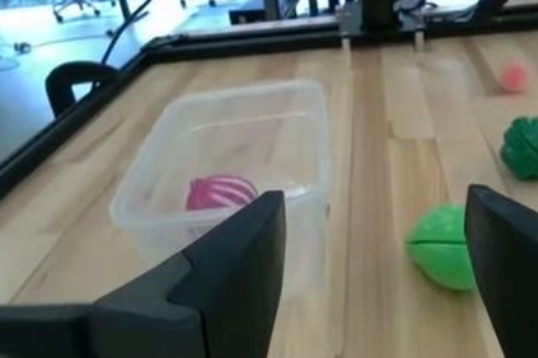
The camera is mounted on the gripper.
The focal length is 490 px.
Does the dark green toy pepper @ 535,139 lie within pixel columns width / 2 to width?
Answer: yes
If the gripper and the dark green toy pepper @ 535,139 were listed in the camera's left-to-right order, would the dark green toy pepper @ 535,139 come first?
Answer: no
